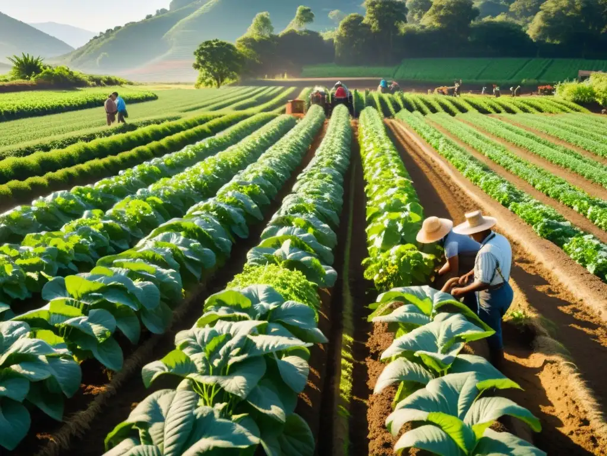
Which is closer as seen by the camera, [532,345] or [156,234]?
[532,345]

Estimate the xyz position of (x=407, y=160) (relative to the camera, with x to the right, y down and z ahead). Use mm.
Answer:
(3821, -2471, 18828)

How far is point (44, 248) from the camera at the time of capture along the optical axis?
6805mm

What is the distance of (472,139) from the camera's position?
2250 cm

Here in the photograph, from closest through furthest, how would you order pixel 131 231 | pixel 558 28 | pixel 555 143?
pixel 131 231, pixel 555 143, pixel 558 28

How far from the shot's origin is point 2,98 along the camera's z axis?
3753 cm

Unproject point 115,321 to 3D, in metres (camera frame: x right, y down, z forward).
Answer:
(-1.82, 0.90, 4.95)

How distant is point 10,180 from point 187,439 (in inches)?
552

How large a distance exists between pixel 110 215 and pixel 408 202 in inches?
198

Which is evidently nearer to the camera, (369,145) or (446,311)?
(446,311)

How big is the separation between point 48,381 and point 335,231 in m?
6.76

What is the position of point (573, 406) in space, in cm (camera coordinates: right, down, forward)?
(258, 170, 489)

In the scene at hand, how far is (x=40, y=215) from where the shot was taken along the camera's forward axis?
9.09m

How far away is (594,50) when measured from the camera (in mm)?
78375

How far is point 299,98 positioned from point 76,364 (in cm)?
4610

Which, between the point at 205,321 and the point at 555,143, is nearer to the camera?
the point at 205,321

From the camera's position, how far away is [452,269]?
6.16 m

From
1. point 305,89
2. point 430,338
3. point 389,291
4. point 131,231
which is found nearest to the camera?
point 430,338

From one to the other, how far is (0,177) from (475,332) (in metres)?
14.4

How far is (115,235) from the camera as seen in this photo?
8.32m

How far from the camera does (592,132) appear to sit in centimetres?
2547

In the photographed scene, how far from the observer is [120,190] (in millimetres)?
11375

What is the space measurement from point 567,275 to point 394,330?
410 cm
